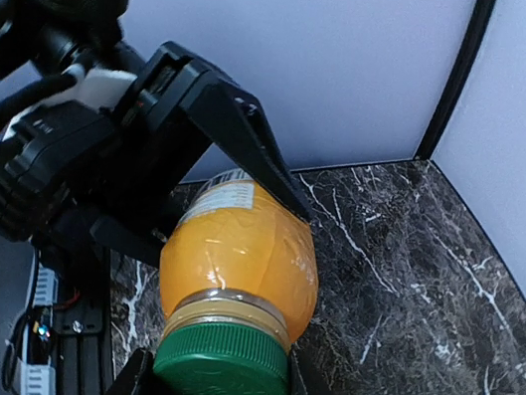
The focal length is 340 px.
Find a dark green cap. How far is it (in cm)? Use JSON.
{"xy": [220, 371], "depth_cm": 7.7}
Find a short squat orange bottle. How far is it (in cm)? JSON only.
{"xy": [240, 279], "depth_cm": 10.1}
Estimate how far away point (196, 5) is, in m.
0.428
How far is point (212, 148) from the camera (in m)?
0.608
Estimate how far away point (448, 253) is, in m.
0.516
